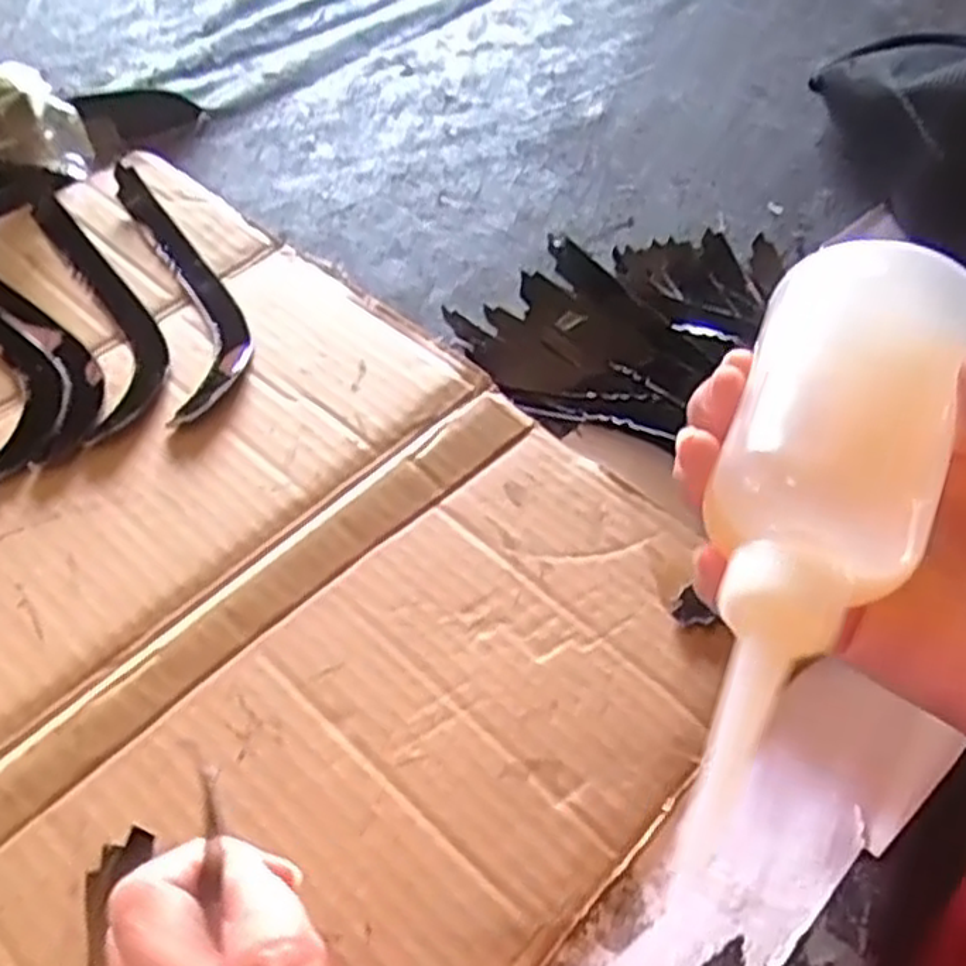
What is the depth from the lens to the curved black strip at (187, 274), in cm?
48.2
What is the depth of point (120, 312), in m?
0.471
